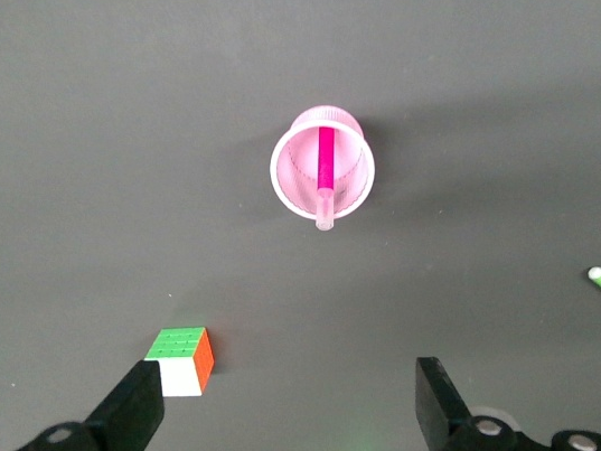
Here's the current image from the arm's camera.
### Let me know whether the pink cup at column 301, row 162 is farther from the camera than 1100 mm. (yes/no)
No

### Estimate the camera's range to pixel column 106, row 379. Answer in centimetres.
62 cm

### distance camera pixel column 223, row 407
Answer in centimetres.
62 cm

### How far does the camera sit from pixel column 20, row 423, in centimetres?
66 cm

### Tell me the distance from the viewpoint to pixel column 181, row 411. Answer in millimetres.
630 mm

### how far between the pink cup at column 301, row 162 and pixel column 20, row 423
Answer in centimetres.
59 cm

